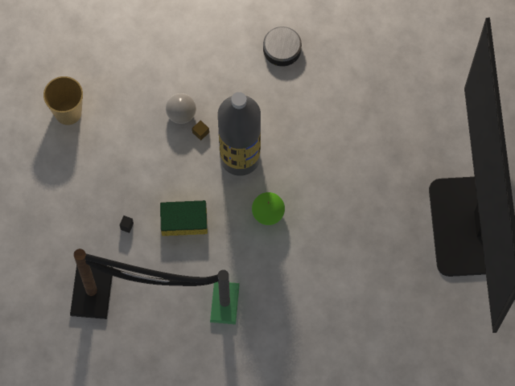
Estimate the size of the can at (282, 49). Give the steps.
Physical span: about 8.9 cm
Opposite edges: (282, 26), (282, 66)
Apparent span = 66 - 26 = 40 px
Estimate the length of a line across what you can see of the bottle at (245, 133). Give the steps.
Physical span: about 8.4 cm
Opposite edges: (219, 133), (260, 133)
Apparent span = 260 - 219 = 41 px
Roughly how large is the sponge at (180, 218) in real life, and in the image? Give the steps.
Physical span: about 9.7 cm
Opposite edges: (160, 219), (206, 217)
Apparent span = sqrt((206 - 160)^2 + (219 - 217)^2) = 46 px
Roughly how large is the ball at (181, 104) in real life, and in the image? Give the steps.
Physical span: about 6.4 cm
Opposite edges: (181, 93), (181, 123)
Apparent span = 123 - 93 = 30 px
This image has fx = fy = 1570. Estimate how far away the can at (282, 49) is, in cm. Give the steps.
Distance from the camera = focal length * physical span / apparent span = 1570 * 8.9 / 40 = 349.3 cm
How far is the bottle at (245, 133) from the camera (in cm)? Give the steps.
Distance from the camera = focal length * physical span / apparent span = 1570 * 8.4 / 41 = 321.7 cm
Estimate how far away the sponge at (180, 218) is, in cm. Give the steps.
Distance from the camera = focal length * physical span / apparent span = 1570 * 9.7 / 46 = 331.1 cm
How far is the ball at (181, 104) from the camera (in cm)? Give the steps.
Distance from the camera = focal length * physical span / apparent span = 1570 * 6.4 / 30 = 334.9 cm
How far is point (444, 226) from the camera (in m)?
3.333
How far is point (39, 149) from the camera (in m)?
3.403
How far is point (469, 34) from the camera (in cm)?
350.2
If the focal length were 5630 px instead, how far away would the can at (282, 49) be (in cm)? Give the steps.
Distance from the camera = focal length * physical span / apparent span = 5630 * 8.9 / 40 = 1252.7 cm
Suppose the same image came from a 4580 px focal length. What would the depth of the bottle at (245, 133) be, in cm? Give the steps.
Distance from the camera = focal length * physical span / apparent span = 4580 * 8.4 / 41 = 938.3 cm
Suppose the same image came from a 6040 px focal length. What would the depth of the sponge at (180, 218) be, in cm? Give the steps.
Distance from the camera = focal length * physical span / apparent span = 6040 * 9.7 / 46 = 1273.7 cm
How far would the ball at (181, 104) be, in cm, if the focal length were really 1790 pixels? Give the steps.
Distance from the camera = focal length * physical span / apparent span = 1790 * 6.4 / 30 = 381.9 cm
